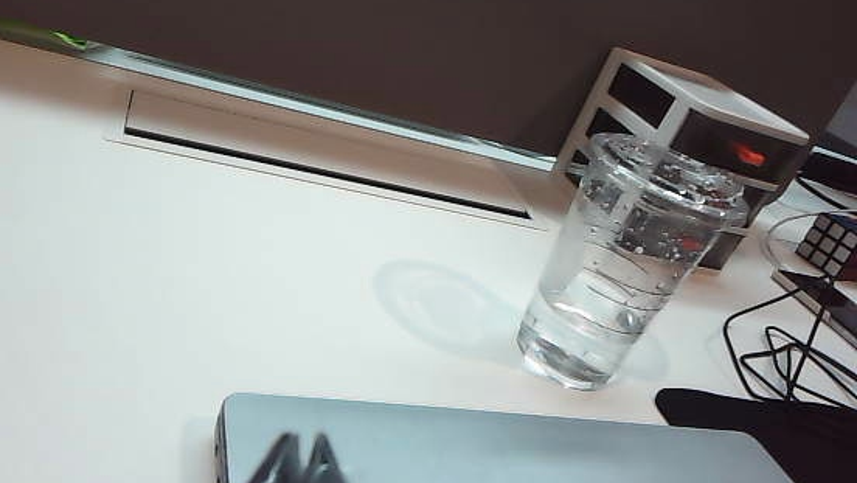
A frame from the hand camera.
The gap between the jaw tips and the cup at (651, 207) is about 33.0 cm.
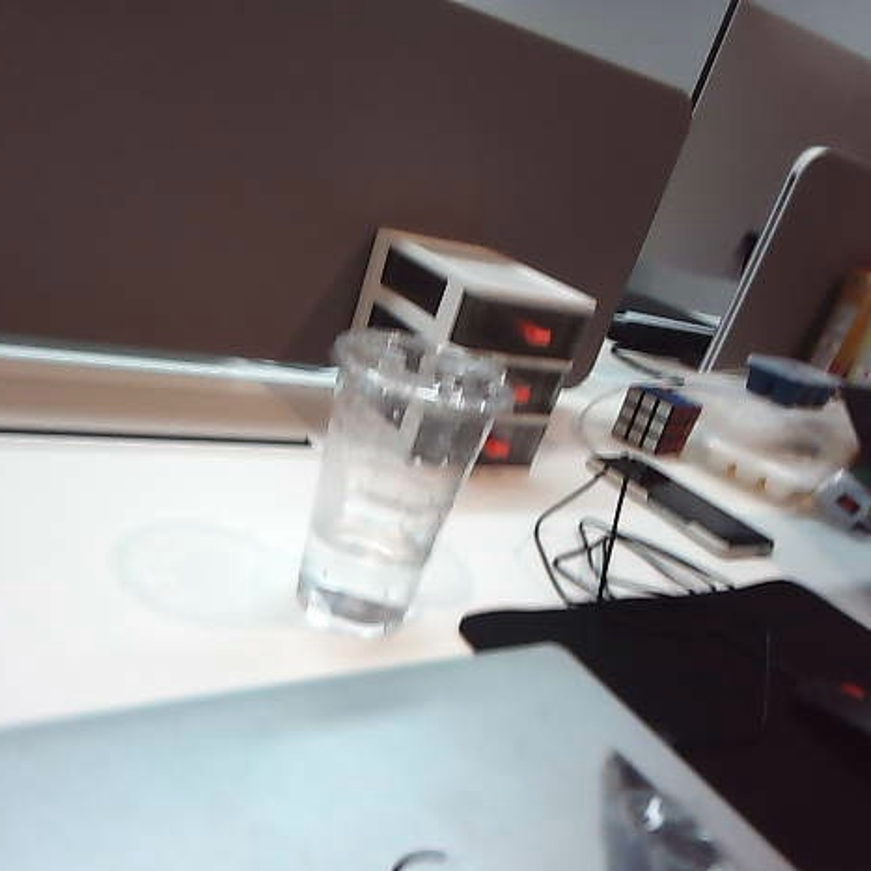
The gap between the jaw tips and the cup at (418, 401) is about 30.3 cm.
